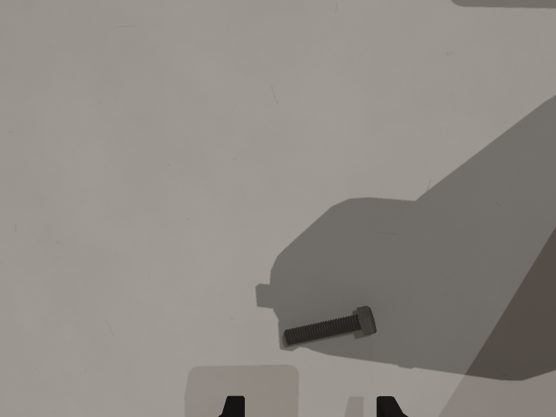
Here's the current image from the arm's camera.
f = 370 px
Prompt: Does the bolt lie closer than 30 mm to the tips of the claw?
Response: No

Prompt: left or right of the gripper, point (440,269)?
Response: right

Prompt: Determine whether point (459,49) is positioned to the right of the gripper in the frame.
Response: Yes

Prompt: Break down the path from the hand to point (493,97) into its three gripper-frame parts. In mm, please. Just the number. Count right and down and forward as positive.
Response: +77, -130, +9

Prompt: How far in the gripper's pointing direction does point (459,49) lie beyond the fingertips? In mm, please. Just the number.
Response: 9

